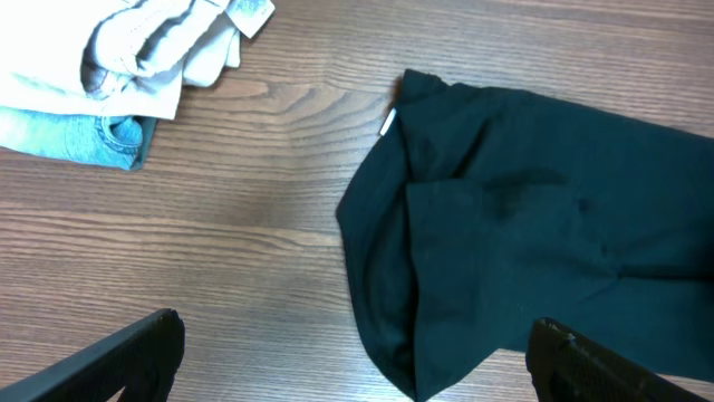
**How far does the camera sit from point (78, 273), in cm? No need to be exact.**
Point (78, 273) sits about 30 centimetres away.

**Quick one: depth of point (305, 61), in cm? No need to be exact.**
Somewhere near 31 centimetres.

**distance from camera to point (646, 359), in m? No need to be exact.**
0.31 metres or so.

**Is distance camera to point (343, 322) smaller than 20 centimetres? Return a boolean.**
False

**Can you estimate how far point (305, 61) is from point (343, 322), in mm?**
226 millimetres or so.

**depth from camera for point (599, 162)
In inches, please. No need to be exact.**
Roughly 12 inches.

